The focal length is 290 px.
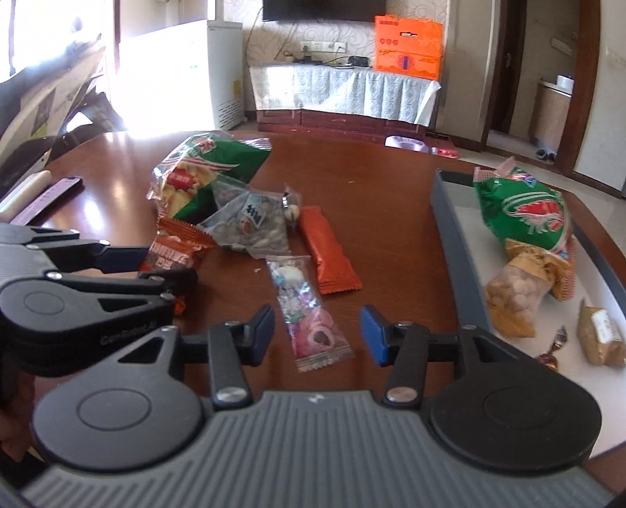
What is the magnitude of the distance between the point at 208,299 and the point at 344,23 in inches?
89.01

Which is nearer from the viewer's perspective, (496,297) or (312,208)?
(496,297)

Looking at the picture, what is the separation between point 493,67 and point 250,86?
1.929 meters

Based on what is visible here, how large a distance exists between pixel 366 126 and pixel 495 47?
123.3 cm

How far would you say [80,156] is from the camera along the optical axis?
491 mm

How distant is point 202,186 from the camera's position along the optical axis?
253 mm

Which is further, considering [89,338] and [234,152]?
[234,152]

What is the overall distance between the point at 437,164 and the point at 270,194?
11.19 inches

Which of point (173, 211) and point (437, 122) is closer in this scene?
point (173, 211)

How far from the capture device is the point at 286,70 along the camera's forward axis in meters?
1.645

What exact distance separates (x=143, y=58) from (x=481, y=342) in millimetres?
2360

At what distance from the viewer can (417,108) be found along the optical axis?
5.237 ft

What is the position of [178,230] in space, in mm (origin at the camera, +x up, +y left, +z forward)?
(8, 106, 203)

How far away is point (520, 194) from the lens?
0.197 metres

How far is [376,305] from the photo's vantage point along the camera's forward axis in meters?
0.200

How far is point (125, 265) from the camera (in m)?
0.176

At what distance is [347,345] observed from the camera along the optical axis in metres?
0.170

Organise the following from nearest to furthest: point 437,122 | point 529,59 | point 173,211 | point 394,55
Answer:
1. point 173,211
2. point 394,55
3. point 437,122
4. point 529,59

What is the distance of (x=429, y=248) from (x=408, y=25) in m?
1.683

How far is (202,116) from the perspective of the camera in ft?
5.750

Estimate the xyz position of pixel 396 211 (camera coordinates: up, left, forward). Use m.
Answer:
(0.032, -0.084, 0.303)

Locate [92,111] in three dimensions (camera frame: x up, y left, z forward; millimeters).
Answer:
(614, 1067, 961)

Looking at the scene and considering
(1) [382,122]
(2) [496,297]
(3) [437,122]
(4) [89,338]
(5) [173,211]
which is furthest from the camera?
(3) [437,122]
